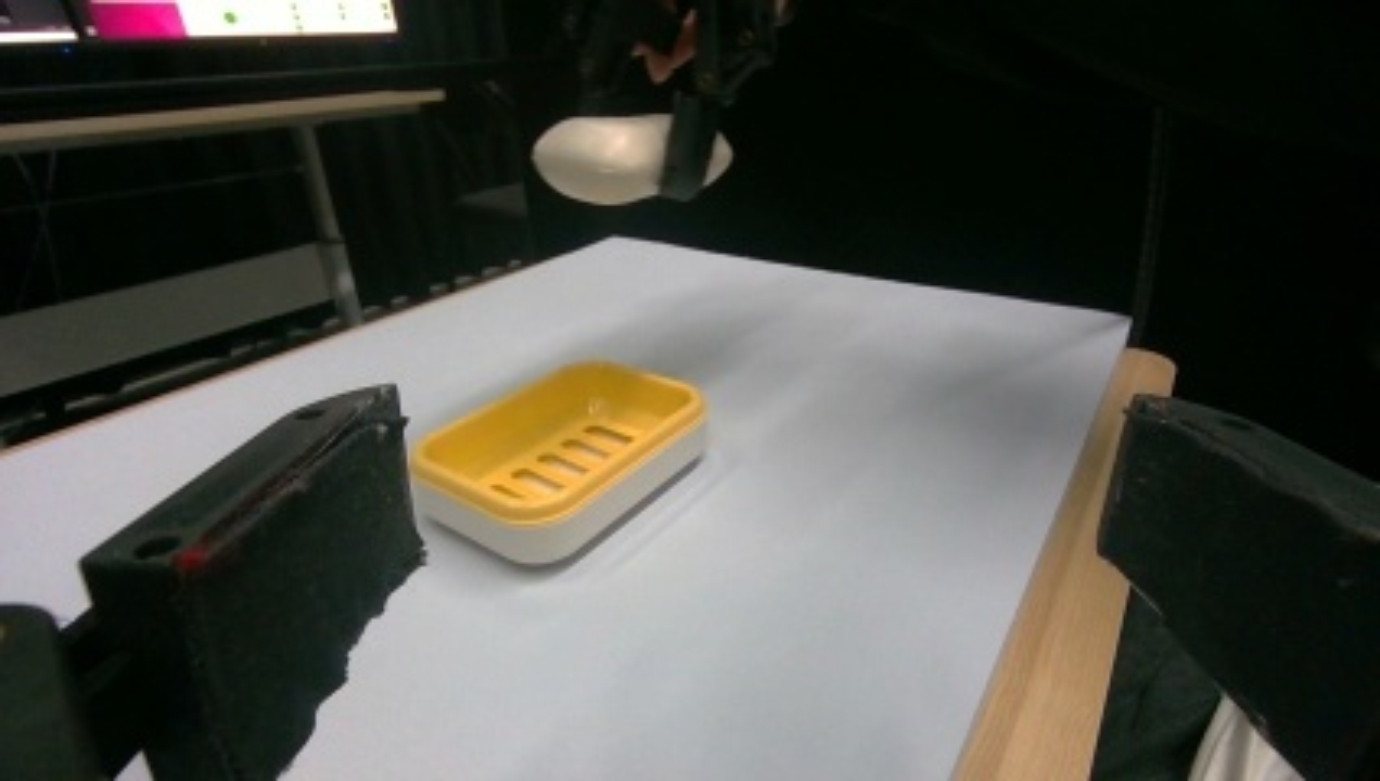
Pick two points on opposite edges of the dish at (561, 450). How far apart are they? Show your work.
True span ≈ 13.8 cm
Edge pixels: (439, 526), (697, 393)
Span in the image = √((697 - 439)² + (526 - 393)²) = 290 px
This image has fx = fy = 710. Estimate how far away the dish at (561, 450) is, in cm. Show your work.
Distance from the camera = focal length · true span / span in the image = 710 · 13.8 / 290 = 33.8 cm
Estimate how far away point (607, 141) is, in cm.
27.6
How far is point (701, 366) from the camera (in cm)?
48.3
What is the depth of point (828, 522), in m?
0.324
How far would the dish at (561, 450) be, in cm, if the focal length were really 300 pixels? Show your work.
Distance from the camera = focal length · true span / span in the image = 300 · 13.8 / 290 = 14.3 cm
